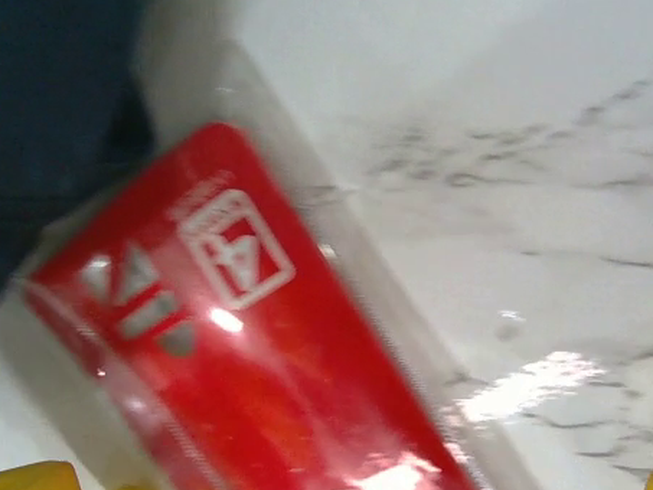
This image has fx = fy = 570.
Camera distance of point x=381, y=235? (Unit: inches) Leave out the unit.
4.5

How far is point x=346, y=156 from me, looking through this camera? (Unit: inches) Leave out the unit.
4.5

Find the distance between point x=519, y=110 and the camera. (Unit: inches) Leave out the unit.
3.9

